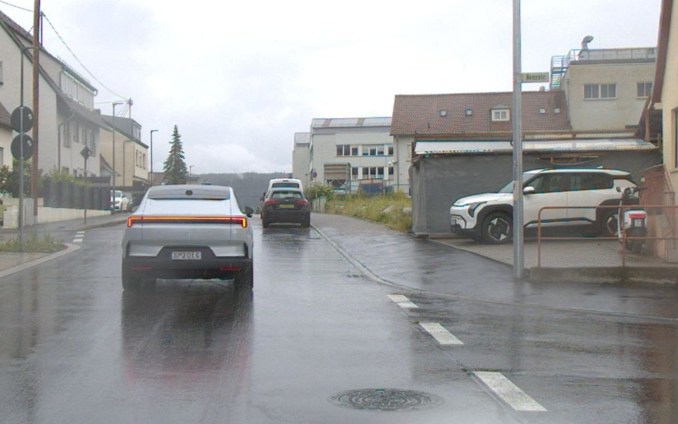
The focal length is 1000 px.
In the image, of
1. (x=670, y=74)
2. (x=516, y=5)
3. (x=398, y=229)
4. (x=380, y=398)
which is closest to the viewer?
(x=380, y=398)

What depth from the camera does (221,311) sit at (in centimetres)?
1416

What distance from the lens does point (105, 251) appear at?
13.8 metres

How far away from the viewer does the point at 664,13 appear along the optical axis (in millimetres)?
23256

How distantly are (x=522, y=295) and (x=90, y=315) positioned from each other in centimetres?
602

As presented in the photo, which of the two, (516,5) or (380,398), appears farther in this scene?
(516,5)

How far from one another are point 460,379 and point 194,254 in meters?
6.69

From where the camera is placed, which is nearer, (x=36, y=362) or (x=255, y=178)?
(x=36, y=362)

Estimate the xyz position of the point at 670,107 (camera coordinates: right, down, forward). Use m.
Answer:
(7.77, -2.36, 23.75)

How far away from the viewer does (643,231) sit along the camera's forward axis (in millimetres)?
17638

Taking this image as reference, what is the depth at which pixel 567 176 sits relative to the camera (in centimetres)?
2242

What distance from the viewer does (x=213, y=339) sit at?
14008 millimetres

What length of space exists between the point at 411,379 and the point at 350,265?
10820mm

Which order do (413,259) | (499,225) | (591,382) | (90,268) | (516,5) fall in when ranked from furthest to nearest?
1. (499,225)
2. (413,259)
3. (516,5)
4. (90,268)
5. (591,382)

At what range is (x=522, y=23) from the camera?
51.8ft

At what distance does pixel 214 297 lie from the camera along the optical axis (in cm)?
1402

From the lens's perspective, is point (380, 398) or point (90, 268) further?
point (90, 268)

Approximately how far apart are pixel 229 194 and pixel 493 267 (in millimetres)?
4783

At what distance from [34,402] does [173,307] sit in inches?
275

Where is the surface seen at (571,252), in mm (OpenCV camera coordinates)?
(4085, 671, 17793)

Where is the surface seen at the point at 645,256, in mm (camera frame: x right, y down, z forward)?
(5101, 705, 16901)

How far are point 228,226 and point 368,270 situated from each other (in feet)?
14.4

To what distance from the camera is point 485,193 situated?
22291mm
